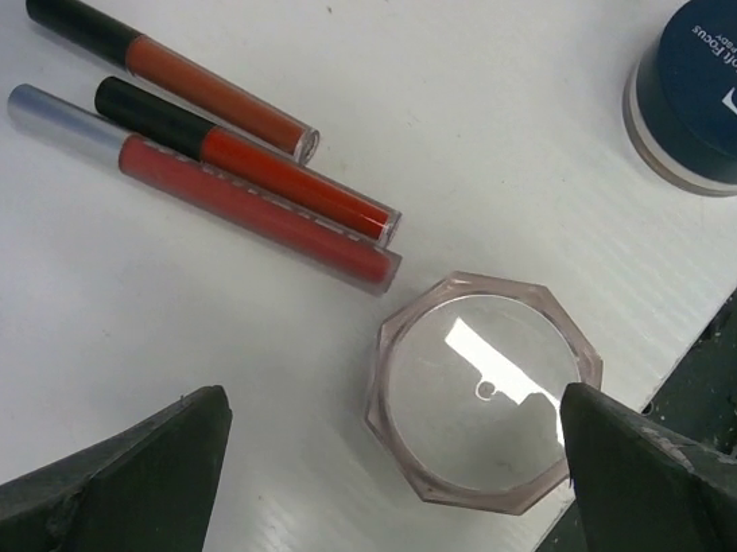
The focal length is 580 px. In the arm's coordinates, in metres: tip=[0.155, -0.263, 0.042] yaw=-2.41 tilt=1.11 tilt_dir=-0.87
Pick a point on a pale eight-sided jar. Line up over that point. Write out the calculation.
Pale eight-sided jar: at (481, 389)
Spot straight below the gripper: (393, 400)
Offset right in the image: about 0.025 m
Offset up in the image: about 0.003 m
Image right, in the arm's axes = (cos(yaw), sin(yaw)) = (cos(-2.41), sin(-2.41)) = (-0.744, -0.668)
Image up, in the arm's axes = (-sin(yaw), cos(yaw)) = (0.668, -0.744)
Move = offset right * image right + offset up * image up = 0.025 * (-0.744, -0.668) + 0.003 * (0.668, -0.744) = (-0.017, -0.019) m
Goal = tip + move = (0.155, -0.263) + (-0.017, -0.019) = (0.138, -0.282) m
Length of the move = sqrt((-0.017)^2 + (-0.019)^2) = 0.025 m
Lined up before moving (within 0.02 m)? 0.025 >= 0.02, so no
